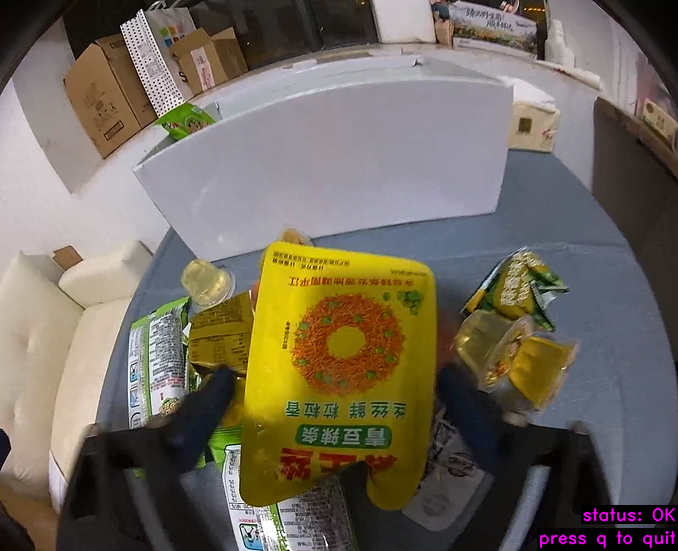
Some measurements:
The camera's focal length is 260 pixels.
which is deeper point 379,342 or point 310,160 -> point 310,160
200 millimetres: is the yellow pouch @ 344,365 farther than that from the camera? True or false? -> false
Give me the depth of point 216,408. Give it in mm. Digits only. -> 86
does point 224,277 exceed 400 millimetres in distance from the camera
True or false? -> false
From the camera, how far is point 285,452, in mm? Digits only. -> 87
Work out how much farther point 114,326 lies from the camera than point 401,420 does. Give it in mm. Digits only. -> 510
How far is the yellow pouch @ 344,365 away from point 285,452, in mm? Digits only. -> 44
